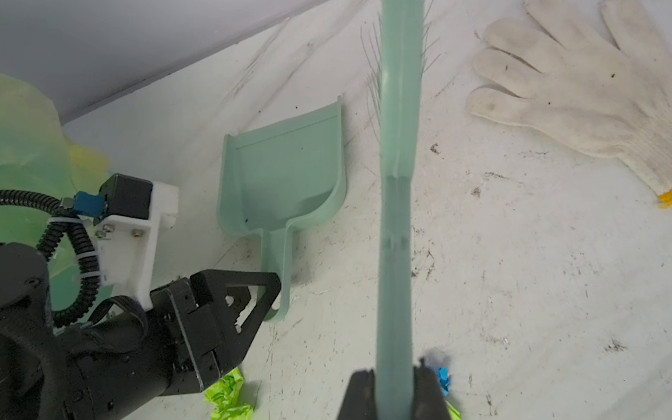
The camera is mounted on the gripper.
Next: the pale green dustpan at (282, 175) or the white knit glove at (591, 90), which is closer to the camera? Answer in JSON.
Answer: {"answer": "white knit glove"}
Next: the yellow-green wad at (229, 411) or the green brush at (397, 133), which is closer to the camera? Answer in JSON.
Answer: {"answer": "green brush"}
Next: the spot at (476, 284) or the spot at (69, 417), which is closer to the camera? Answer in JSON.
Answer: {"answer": "spot at (69, 417)"}
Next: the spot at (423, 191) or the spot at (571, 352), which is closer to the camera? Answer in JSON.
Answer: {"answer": "spot at (571, 352)"}
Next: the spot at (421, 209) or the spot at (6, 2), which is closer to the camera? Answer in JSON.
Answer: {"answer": "spot at (421, 209)"}
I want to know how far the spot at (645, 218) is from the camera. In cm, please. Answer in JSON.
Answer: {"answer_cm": 26.7}
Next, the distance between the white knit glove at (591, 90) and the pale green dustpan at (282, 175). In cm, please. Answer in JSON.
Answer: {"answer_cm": 30.5}
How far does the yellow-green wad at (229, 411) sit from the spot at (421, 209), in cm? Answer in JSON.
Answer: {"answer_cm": 23.3}
